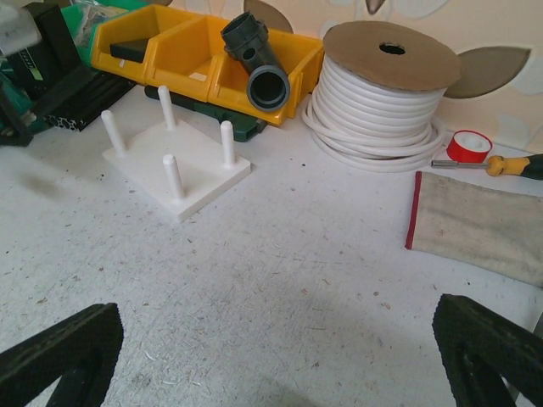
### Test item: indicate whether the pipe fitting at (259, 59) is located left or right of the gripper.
Left

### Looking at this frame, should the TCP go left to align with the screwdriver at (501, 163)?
No

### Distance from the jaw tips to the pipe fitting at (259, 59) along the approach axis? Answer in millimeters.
394 mm

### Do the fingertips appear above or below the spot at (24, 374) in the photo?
Above

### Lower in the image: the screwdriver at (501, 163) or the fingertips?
The fingertips

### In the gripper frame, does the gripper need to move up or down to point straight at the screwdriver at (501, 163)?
Down

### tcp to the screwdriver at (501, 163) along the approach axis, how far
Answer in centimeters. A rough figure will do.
33 cm

